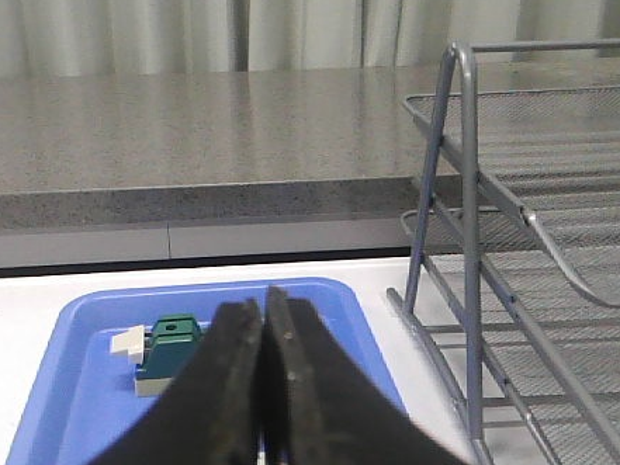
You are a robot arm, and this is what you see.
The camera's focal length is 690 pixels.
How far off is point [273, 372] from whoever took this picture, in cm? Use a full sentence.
Seen from the camera, point [273, 372] lies at a depth of 10.7 cm.

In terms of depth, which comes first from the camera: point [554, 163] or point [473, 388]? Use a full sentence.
Between point [554, 163] and point [473, 388], the one that comes first in depth is point [473, 388].

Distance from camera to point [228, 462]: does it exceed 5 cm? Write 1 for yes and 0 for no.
1

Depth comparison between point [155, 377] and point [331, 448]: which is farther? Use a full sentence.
In terms of distance to the camera, between point [155, 377] and point [331, 448] the larger belongs to point [155, 377].

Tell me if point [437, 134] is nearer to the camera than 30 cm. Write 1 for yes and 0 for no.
0

